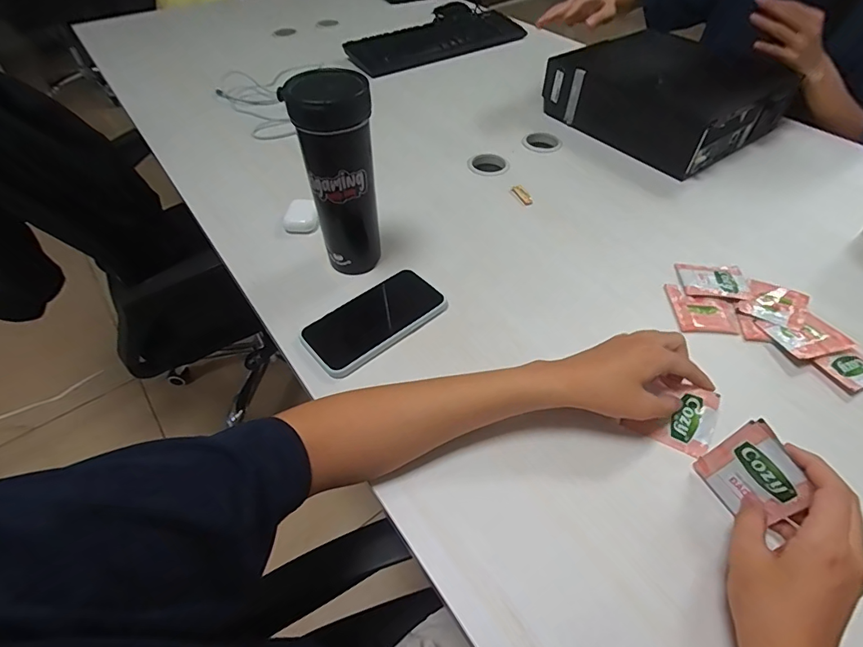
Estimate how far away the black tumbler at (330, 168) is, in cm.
51.3
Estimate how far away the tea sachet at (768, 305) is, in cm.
52.3
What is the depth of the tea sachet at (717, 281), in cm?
55.4
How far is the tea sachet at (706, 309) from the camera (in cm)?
53.0
